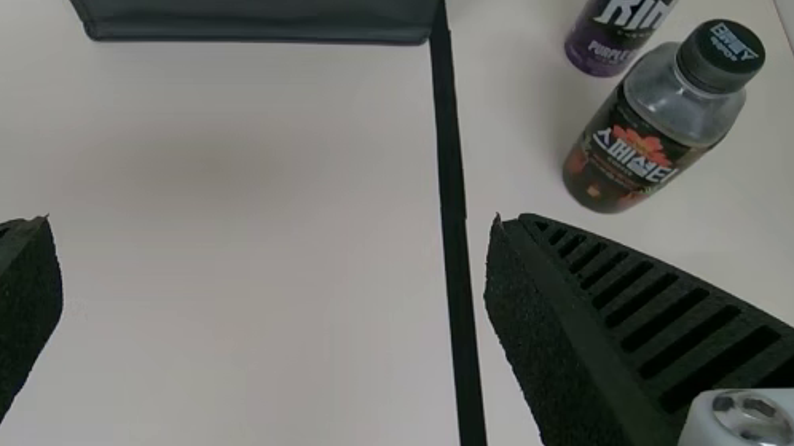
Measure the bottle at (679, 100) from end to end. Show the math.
Real size: about 16.3 cm
Endpoints: (579, 201), (749, 31)
Size in the image = sqrt((749 - 579)^2 + (201 - 31)^2) = 240 px
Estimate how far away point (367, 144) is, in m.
0.494
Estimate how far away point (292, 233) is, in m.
0.462
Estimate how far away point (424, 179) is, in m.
0.483
